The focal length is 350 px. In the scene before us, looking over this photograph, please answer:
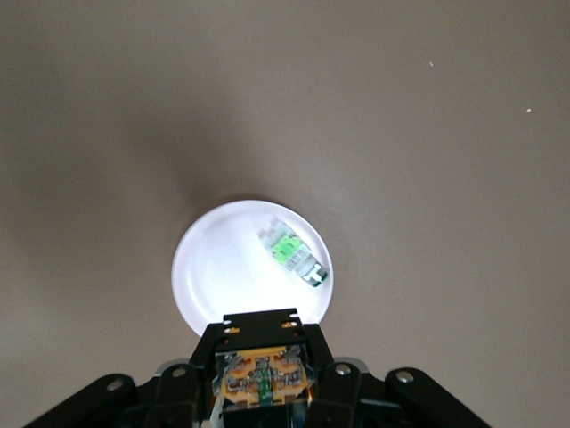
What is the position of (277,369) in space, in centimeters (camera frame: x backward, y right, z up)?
(-12.7, -0.4, -5.7)

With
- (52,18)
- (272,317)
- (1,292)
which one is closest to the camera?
(272,317)

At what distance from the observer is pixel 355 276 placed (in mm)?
417

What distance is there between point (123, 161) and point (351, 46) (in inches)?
11.43

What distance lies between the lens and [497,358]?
0.43 metres

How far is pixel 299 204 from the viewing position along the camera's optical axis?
0.41m

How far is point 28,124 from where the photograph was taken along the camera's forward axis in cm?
38.7

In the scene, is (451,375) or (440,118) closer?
(440,118)

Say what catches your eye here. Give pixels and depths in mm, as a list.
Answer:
- orange switch [264, 382]: 125 mm

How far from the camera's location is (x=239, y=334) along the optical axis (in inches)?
5.65

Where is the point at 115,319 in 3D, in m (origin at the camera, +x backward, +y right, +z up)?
(-0.416, -0.209, -0.127)

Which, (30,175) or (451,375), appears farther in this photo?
(451,375)

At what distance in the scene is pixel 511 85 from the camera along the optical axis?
393 mm

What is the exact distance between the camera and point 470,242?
0.41 metres

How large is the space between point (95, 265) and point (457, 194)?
438 millimetres

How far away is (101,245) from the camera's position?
40.5 centimetres

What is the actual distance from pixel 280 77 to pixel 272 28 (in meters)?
0.05

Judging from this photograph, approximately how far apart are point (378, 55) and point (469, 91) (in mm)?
113
